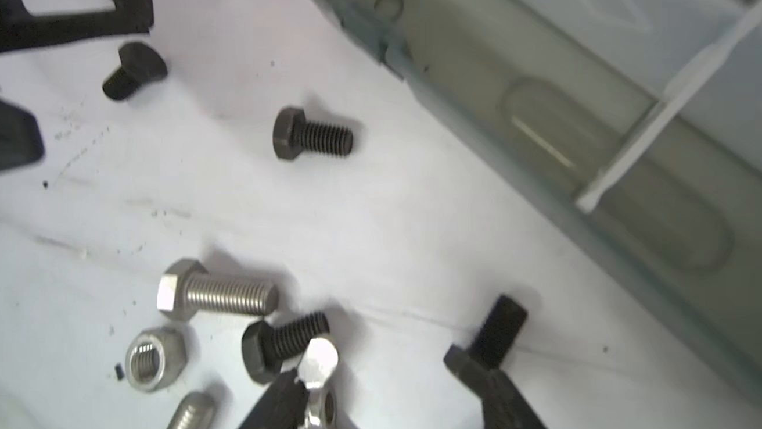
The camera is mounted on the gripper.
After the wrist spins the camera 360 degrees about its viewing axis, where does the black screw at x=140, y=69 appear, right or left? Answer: Left
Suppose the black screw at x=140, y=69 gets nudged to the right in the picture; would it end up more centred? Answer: Yes
